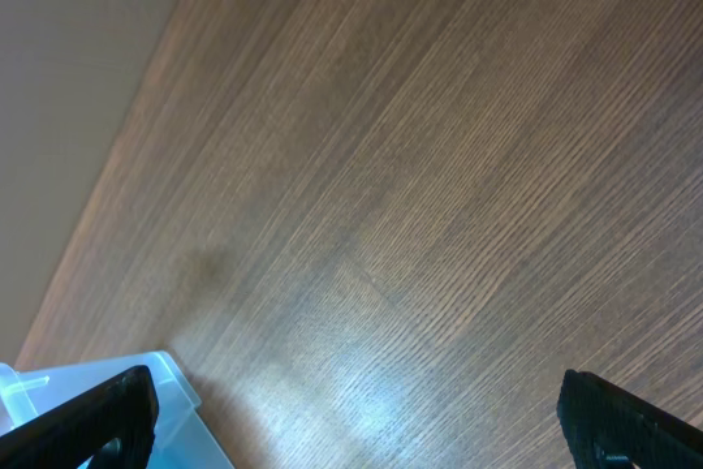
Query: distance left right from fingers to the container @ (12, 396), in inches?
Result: 9.5 to the left
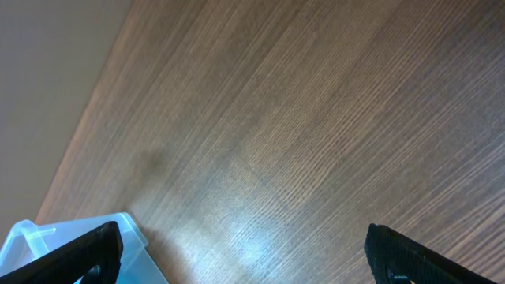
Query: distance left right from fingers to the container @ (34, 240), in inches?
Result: 9.5 to the left
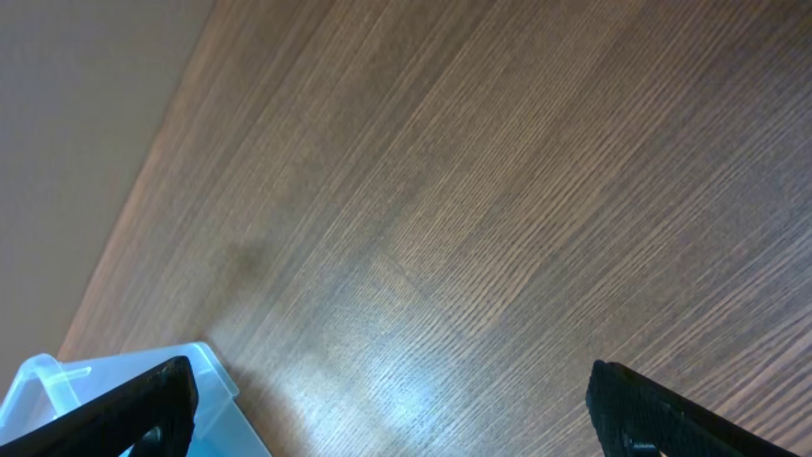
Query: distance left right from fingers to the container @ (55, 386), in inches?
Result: 9.5 to the left
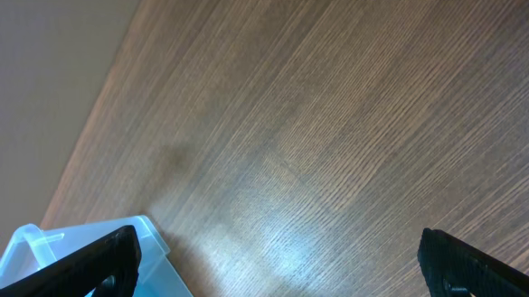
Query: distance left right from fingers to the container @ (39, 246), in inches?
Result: 9.5 to the left
